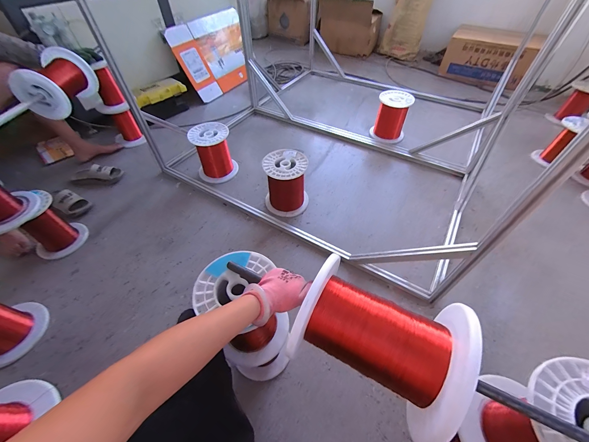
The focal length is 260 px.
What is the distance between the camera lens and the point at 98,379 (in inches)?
10.01

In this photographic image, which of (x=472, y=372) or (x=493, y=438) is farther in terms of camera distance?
(x=493, y=438)

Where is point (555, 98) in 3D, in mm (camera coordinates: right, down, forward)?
(1749, -820, 1715)

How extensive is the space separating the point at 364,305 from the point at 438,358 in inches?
4.72

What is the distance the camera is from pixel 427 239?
111.9 centimetres

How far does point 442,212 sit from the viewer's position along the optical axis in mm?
1227

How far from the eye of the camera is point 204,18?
1861 millimetres

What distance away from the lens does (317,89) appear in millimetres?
2012

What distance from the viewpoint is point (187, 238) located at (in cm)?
113.2

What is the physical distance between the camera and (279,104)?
176.8 centimetres

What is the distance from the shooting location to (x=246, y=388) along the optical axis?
75.5 centimetres

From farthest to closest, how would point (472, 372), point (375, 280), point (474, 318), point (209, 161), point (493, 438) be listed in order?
point (209, 161), point (375, 280), point (493, 438), point (474, 318), point (472, 372)

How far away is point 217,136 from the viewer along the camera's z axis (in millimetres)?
1232

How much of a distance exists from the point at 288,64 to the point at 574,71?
2004 millimetres

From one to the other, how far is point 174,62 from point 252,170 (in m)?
1.123

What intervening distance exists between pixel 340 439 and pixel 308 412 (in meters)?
0.103

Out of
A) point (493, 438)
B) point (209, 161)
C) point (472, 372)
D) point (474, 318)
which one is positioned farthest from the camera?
point (209, 161)

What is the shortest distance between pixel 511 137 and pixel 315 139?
1.534m

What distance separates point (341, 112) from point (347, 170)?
66.0 centimetres

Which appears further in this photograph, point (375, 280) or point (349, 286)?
point (375, 280)

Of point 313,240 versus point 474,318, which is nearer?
point 474,318

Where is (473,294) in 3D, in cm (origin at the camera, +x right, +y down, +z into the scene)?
(66.6, 27.2, 94.8)

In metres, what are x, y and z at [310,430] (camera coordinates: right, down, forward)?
(0.045, 0.576, 0.702)
